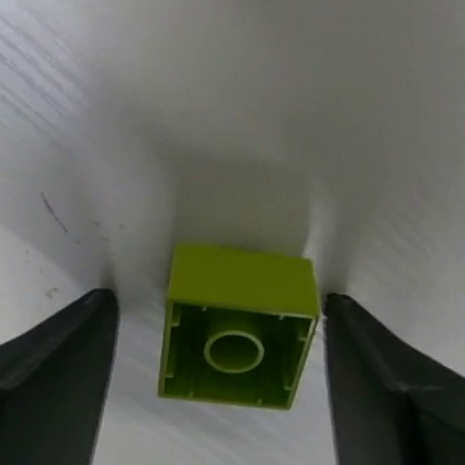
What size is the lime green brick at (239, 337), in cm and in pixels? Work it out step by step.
True span ~ 3.6 cm
Opposite edges: (232, 403), (249, 253)
Span in the image = sqrt((249 - 232)**2 + (403 - 253)**2) = 151 px
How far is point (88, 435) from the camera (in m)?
0.125
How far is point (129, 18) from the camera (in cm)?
11.1
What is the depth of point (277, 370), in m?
0.142
